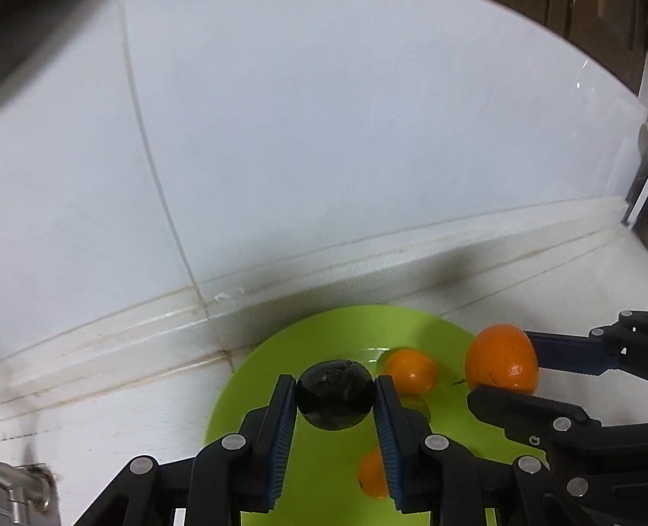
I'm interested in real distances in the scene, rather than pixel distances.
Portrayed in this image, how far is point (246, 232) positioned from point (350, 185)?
70 mm

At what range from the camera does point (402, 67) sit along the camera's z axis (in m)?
0.147

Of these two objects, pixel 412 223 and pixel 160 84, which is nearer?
pixel 160 84

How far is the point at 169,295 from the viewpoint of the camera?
19.0 cm

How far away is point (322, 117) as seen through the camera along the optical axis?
15.5 cm

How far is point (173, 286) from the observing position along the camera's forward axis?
18.7 cm

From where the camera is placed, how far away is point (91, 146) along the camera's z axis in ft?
0.369

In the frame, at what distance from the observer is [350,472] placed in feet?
0.508

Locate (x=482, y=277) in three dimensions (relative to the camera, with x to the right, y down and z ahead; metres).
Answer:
(0.158, 0.011, 0.283)

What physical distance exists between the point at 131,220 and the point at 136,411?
0.473ft

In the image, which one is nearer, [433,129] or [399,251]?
[433,129]

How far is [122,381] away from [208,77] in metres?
0.222

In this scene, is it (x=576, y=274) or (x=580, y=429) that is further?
(x=576, y=274)

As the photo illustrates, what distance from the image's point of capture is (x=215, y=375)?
0.696 feet

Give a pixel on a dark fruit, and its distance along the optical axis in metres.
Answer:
[334,395], 0.097 metres

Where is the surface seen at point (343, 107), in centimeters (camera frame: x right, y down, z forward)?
(1.0, -8.5, 15.4)

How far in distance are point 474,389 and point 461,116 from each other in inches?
6.75

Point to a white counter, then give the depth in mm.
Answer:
[135, 417], 182 mm

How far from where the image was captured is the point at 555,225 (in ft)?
0.966
